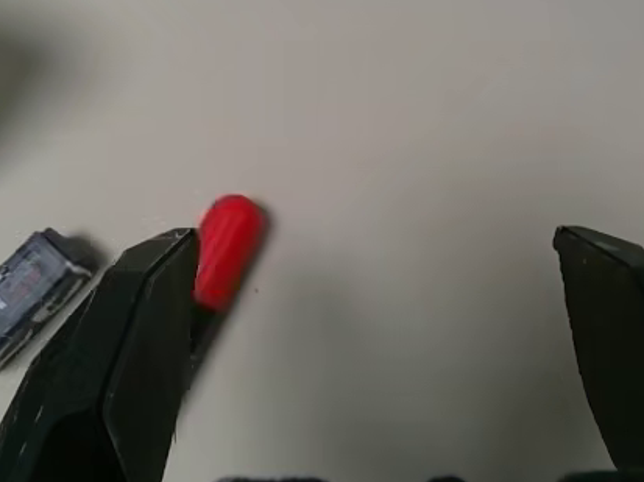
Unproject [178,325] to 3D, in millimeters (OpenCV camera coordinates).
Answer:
(-25, 15, 110)

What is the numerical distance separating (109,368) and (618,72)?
0.186m

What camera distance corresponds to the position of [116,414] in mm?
78

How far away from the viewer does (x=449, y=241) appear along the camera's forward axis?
0.185 meters

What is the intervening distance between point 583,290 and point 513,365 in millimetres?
76

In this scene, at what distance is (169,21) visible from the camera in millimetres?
199

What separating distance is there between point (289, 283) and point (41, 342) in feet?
0.243

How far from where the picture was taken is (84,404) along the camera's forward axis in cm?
7.5

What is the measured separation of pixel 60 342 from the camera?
8.5 cm

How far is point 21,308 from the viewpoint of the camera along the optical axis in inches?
6.63

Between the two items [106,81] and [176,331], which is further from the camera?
[106,81]

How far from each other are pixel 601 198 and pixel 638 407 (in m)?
0.113

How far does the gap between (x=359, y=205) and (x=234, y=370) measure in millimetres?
61

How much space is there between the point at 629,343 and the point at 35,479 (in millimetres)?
82

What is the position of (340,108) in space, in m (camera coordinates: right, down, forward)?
(0.006, -0.042, 0.193)

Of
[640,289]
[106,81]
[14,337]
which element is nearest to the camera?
[640,289]

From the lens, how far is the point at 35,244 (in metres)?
0.172

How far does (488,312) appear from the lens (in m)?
0.181

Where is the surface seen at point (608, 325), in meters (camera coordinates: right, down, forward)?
(0.046, 0.014, 0.099)

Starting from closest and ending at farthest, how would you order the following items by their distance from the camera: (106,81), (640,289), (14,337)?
(640,289) < (14,337) < (106,81)

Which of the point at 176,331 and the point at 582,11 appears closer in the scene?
the point at 176,331

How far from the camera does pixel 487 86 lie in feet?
0.643

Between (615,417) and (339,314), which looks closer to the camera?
(615,417)
